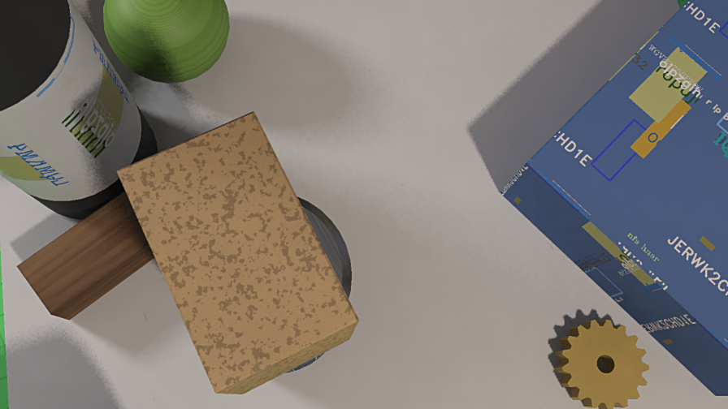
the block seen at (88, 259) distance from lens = 36.4 centimetres.
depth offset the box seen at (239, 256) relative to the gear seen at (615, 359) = -17.3 centimetres.
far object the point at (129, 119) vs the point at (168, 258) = The point at (129, 119).
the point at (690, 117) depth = 37.6 centimetres.
